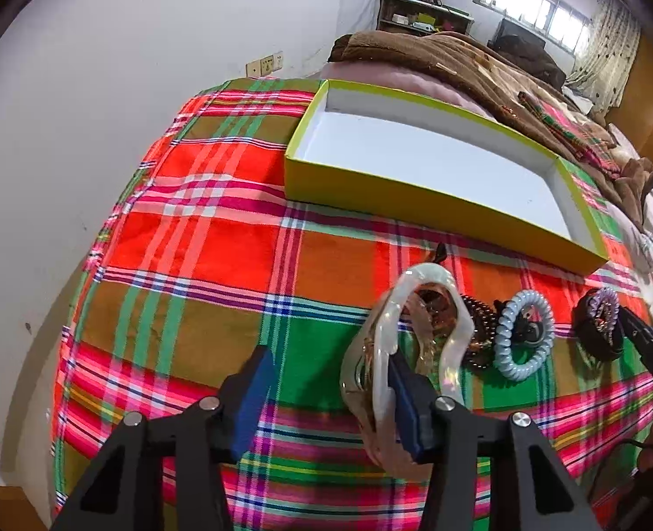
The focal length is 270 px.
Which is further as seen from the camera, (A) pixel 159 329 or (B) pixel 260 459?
(A) pixel 159 329

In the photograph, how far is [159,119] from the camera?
2.156 ft

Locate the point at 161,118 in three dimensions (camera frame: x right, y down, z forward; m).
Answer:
(-0.531, -0.486, 0.664)

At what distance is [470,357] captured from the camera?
0.413 feet

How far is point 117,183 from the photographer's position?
627 mm

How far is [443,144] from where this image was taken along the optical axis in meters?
0.227

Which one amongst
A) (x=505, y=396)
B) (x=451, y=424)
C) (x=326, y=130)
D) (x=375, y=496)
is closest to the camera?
(x=451, y=424)

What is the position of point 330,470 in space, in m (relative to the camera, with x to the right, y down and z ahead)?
(0.002, 0.091, 0.096)

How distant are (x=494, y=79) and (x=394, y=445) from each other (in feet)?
2.811

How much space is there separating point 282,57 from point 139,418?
139.9cm

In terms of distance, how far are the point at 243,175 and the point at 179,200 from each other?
47 mm

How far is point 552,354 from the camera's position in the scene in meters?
0.124

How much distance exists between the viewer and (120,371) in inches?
4.15

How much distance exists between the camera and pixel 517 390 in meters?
0.116

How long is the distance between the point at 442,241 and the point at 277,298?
108 mm

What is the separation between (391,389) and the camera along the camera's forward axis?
0.087 meters

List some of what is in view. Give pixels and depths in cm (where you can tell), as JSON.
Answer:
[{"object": "plaid cloth", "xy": [207, 243], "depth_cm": 14.7}, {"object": "black band", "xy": [594, 344]}]

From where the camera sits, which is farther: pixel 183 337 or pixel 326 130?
pixel 326 130
